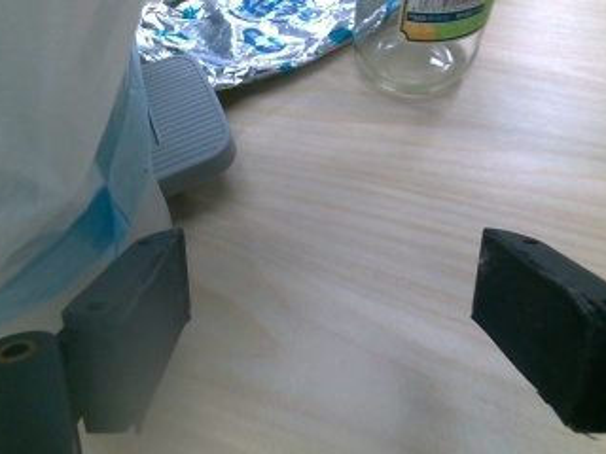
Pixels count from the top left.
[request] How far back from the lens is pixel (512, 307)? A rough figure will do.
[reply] The camera is 3 inches from pixel (512, 307).
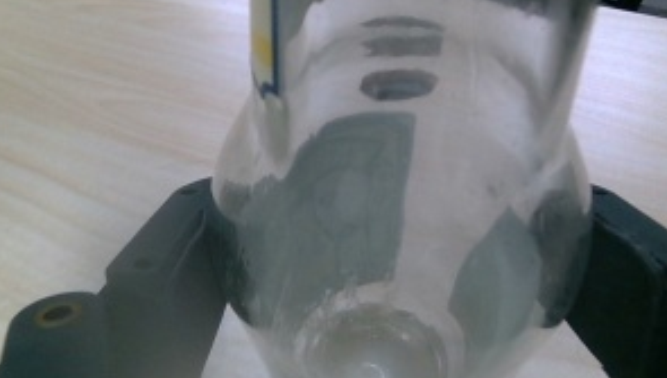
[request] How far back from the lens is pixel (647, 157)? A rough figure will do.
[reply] The camera is 9 inches from pixel (647, 157).
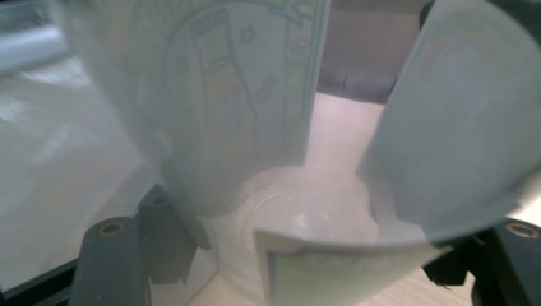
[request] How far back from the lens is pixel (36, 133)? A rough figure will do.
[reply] The camera is 14 inches from pixel (36, 133).
